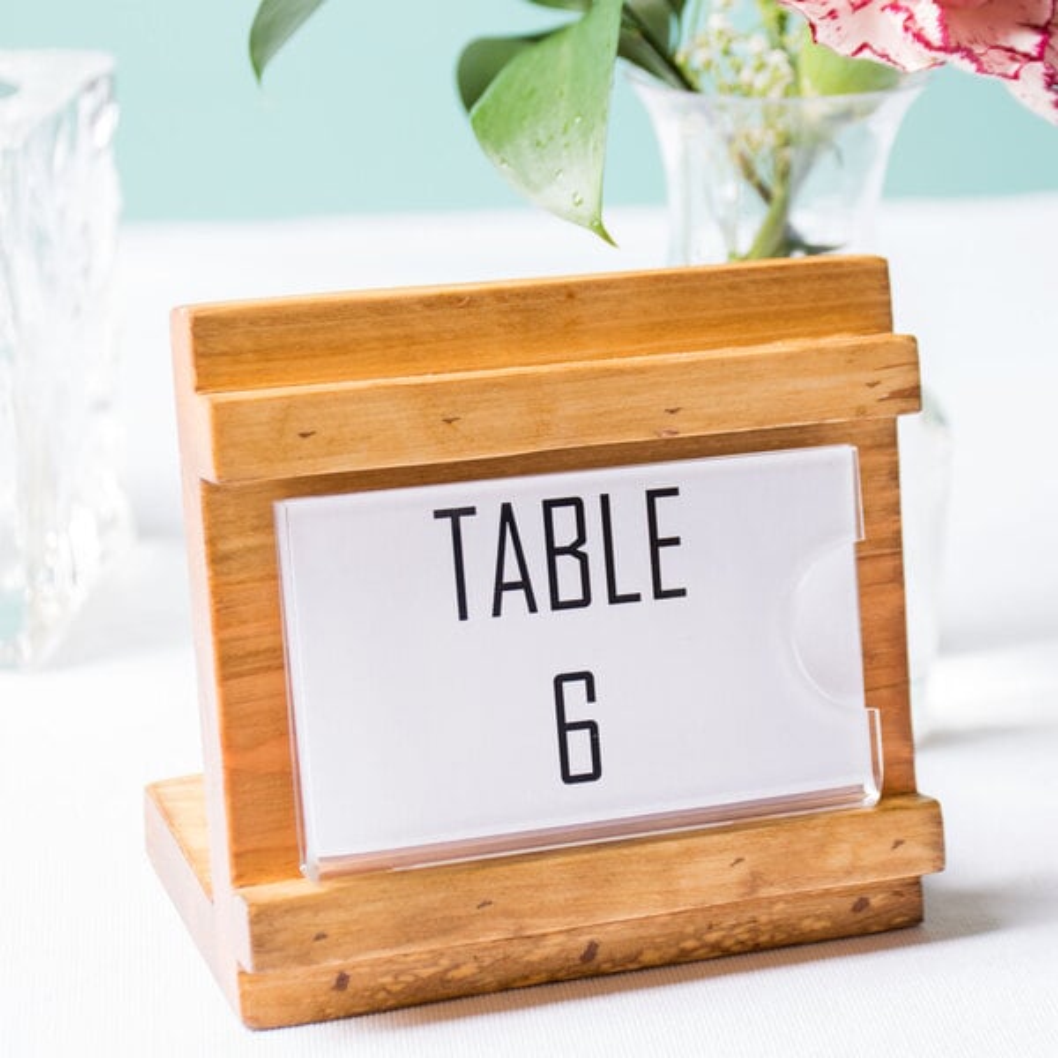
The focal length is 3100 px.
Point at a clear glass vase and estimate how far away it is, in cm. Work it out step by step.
Pixel: (771, 170)
Edges: (665, 177), (887, 159)
Span in the image = √((887 - 665)² + (177 - 159)²) = 223 px
Actual span ≈ 4.1 cm
Distance = focal length · actual span / span in the image = 3100 · 4.1 / 223 = 57.0 cm
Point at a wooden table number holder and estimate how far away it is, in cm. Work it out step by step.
Pixel: (499, 427)
Edges: (316, 1020), (690, 272)
Span in the image = √((690 - 316)² + (1020 - 272)²) = 836 px
Actual span ≈ 13.1 cm
Distance = focal length · actual span / span in the image = 3100 · 13.1 / 836 = 48.6 cm
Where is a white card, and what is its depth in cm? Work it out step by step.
Pixel: (573, 658)
Edges: (293, 695), (854, 616)
Span in the image = √((854 - 293)² + (695 - 616)²) = 567 px
Actual span ≈ 8.9 cm
Distance = focal length · actual span / span in the image = 3100 · 8.9 / 567 = 48.7 cm
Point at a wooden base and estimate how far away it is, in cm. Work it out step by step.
Pixel: (535, 917)
Edges: (196, 938), (937, 868)
Span in the image = √((937 - 196)² + (938 - 868)²) = 744 px
Actual span ≈ 11.8 cm
Distance = focal length · actual span / span in the image = 3100 · 11.8 / 744 = 49.2 cm
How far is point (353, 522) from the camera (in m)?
0.474
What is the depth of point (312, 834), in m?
0.478
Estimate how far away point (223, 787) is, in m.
0.478
